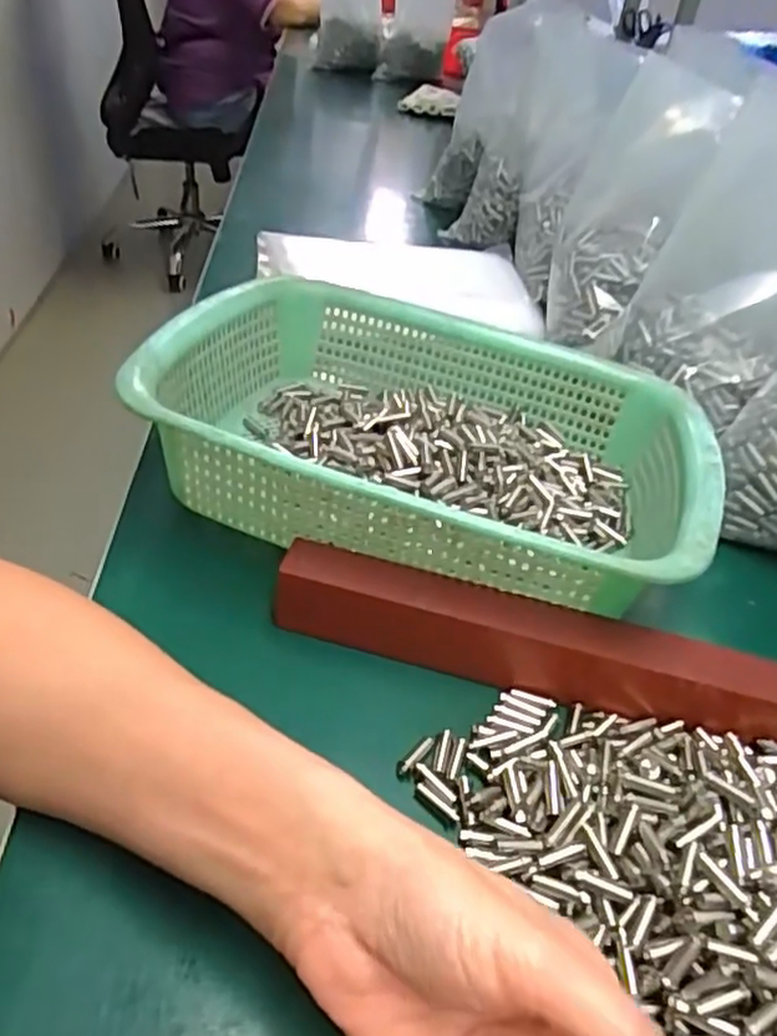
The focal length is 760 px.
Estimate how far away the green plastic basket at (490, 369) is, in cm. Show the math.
Edges: (115, 376), (724, 511)
Actual span ~ 35.9 cm
Apparent span = sqrt((724 - 115)**2 + (511 - 376)**2) = 624 px
Depth = focal length * actual span / apparent span = 760 * 35.9 / 624 = 43.7 cm
